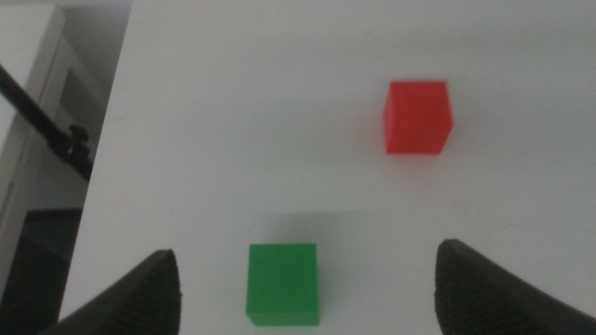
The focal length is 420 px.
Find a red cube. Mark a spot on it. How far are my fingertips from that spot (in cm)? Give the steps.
Where the fingertips would meet: pixel (315, 270), depth ≈ 11.9 cm
Red cube: pixel (418, 115), depth ≈ 36.1 cm
Forward = object depth - fingertip depth = 36.1 - 11.9 = 24.2 cm
Right of the fingertips ≈ 9.6 cm
Down from the fingertips ≈ -7.5 cm
Straight-line distance = √(forward² + right² + down²) = √(24.2² + 9.6² + (-7.5)²) = 27.1 cm
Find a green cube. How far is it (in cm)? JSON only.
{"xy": [281, 283], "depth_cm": 29.6}
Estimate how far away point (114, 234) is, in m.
0.38
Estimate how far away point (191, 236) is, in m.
0.38
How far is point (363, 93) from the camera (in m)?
0.45
